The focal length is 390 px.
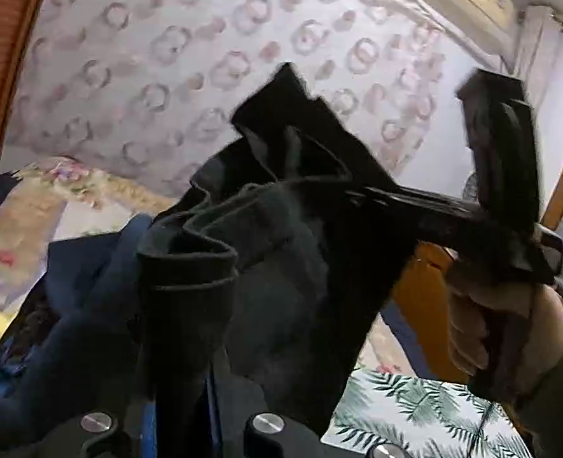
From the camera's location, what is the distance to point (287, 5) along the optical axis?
1802 millimetres

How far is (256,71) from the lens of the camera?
1.91 metres

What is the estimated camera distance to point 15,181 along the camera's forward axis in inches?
35.13

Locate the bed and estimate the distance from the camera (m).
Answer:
[435, 416], 0.439 m

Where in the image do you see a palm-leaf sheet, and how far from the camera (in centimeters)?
(467,448), 40.9 centimeters

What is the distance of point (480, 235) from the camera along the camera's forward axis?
0.771 feet

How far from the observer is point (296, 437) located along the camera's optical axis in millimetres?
73

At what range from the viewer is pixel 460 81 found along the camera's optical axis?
7.074 ft

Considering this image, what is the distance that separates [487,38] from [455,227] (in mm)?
2384

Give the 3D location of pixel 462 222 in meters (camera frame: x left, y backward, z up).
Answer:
(-0.117, -0.234, 0.005)

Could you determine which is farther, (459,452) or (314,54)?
(314,54)

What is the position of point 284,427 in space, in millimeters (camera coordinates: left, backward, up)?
(-2, -77, -42)

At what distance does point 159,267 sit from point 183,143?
6.473 feet

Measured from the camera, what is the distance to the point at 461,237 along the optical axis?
0.779ft

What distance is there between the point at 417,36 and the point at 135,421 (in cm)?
238.5

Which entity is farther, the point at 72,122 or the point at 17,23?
the point at 72,122

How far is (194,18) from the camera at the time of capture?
1.72m

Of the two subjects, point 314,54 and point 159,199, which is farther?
point 314,54

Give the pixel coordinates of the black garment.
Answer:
[257, 232]

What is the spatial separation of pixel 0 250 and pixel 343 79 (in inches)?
73.24
